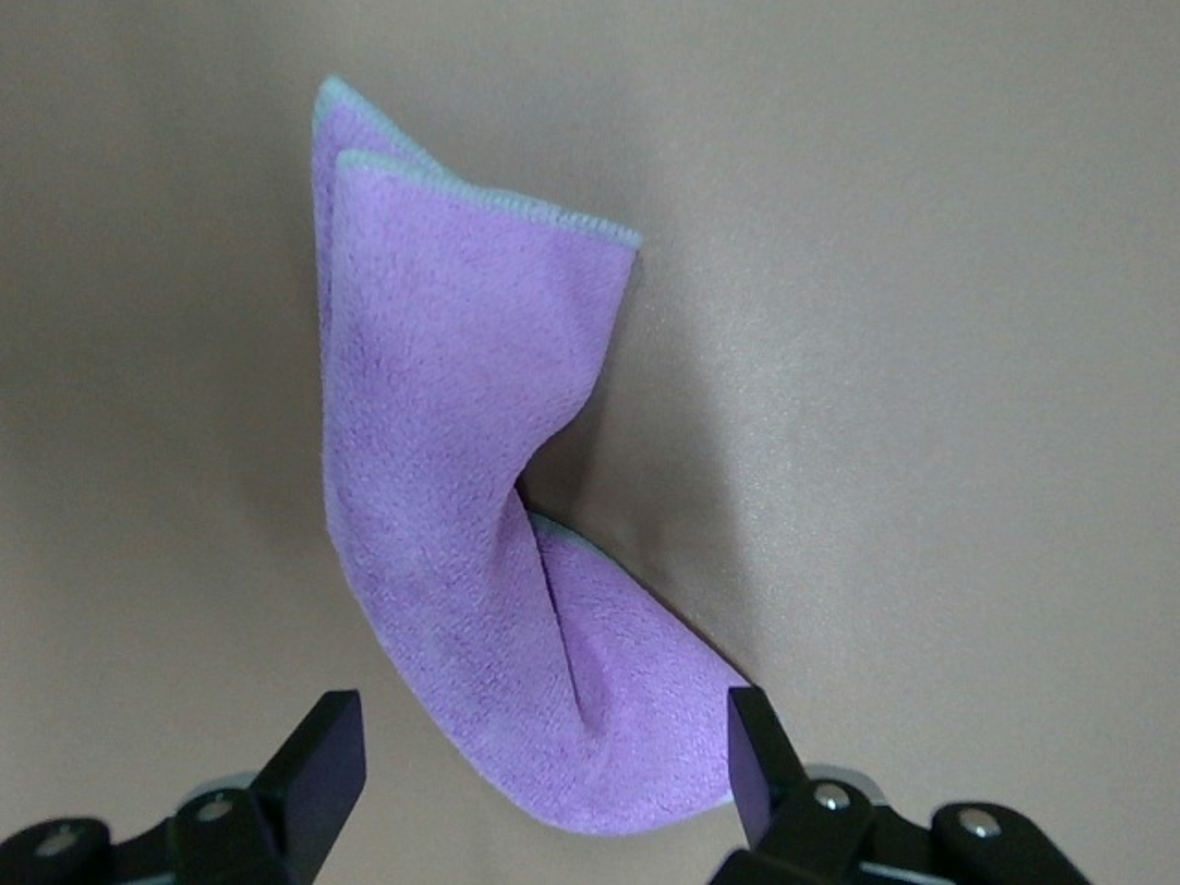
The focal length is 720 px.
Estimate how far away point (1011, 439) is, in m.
0.218
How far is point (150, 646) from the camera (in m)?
0.241
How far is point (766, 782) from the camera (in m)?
0.116
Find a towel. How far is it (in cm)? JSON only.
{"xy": [469, 299], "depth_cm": 18.3}
